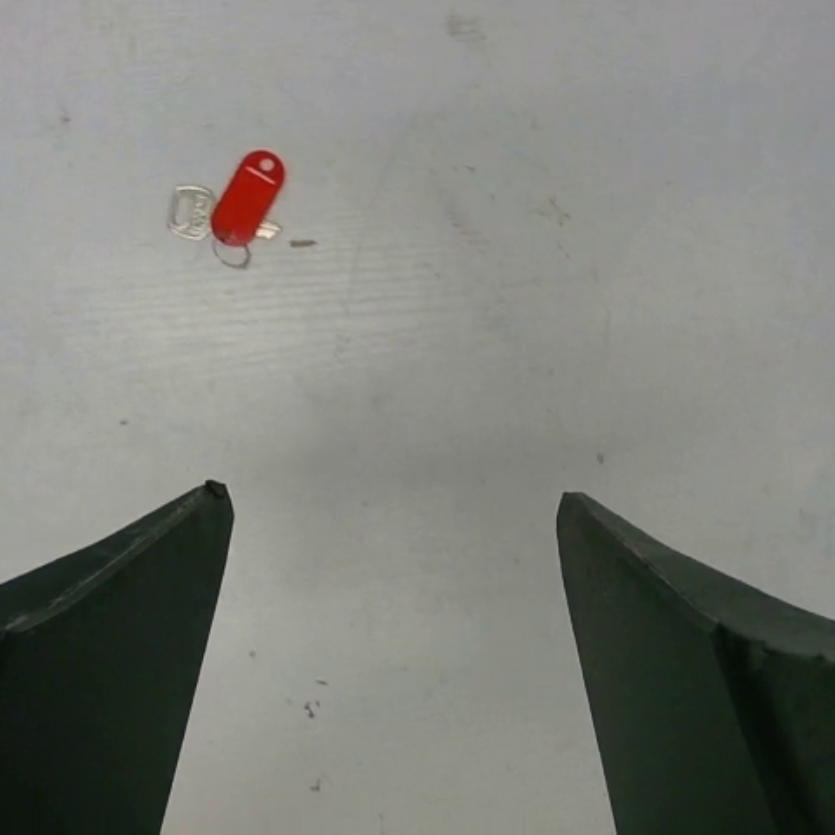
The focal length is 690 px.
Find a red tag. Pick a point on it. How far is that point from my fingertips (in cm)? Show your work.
Where the fingertips would meet: at (389, 504), depth ≈ 14.9 cm
Red tag: at (247, 199), depth ≈ 32.9 cm
Ahead = object depth − fingertip depth = 32.9 − 14.9 = 18.0 cm
Right of the fingertips ≈ -7.4 cm
Down from the fingertips ≈ -12.6 cm
Distance = √(ahead² + right² + down²) = √(18.0² + (-7.4)² + (-12.6)²) = 23.2 cm
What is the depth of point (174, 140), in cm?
32.4
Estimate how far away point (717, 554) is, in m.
0.364
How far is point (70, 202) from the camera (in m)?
0.323
